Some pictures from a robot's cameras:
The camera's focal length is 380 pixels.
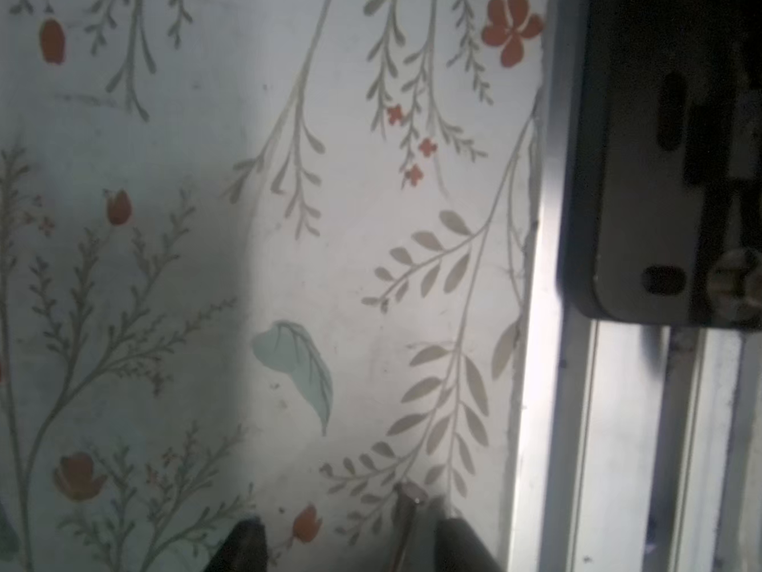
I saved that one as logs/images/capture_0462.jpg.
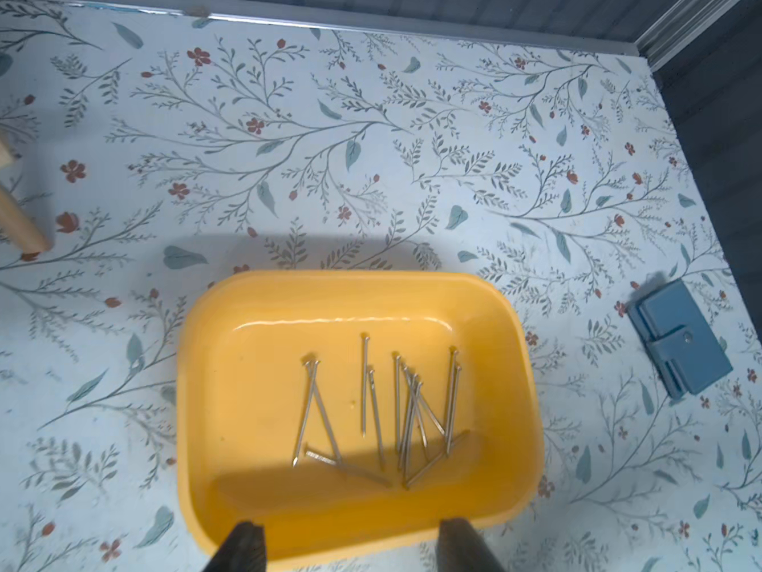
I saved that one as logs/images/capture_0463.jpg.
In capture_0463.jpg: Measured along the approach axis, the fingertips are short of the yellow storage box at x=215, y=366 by 18 centimeters.
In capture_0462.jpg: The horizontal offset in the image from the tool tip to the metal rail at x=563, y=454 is 6 centimeters to the right.
